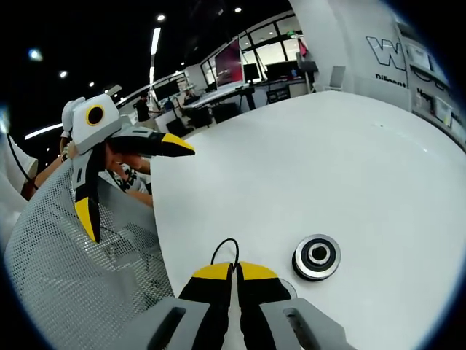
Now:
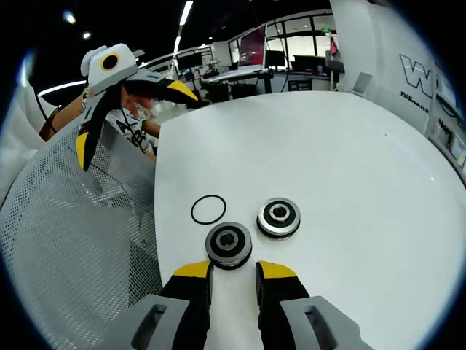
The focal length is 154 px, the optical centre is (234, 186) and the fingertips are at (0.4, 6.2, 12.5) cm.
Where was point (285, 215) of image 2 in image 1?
[325, 256]
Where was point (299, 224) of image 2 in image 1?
[339, 259]
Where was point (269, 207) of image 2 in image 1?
[307, 249]
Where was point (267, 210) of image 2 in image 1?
[305, 253]
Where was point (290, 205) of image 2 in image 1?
[328, 242]
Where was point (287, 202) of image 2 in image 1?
[324, 238]
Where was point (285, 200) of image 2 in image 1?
[321, 236]
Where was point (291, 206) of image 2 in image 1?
[329, 242]
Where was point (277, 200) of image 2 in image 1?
[313, 238]
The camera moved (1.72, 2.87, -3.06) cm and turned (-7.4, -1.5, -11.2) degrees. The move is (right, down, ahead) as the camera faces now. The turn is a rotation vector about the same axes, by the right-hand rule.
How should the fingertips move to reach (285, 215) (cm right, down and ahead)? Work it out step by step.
In image 1: (325, 256)
Lens distortion: too large to triangulate
Estimated depth ≈ 14.0 cm
Right of the camera ≈ 4.8 cm
Down from the camera ≈ 2.8 cm
Offset = (right, down, depth) - fingertips = (4.8, 2.8, 14.0) - (0.4, 6.2, 12.5) = (4.4, -3.4, 1.5) cm
Between the fingers? no
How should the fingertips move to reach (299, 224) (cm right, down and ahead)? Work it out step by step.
In image 1: (339, 259)
Lens distortion: too large to triangulate
Estimated depth ≈ 14.0 cm
Right of the camera ≈ 6.4 cm
Down from the camera ≈ 3.8 cm
Offset = (right, down, depth) - fingertips = (6.4, 3.8, 14.0) - (0.4, 6.2, 12.5) = (6.0, -2.4, 1.5) cm
Between the fingers? no
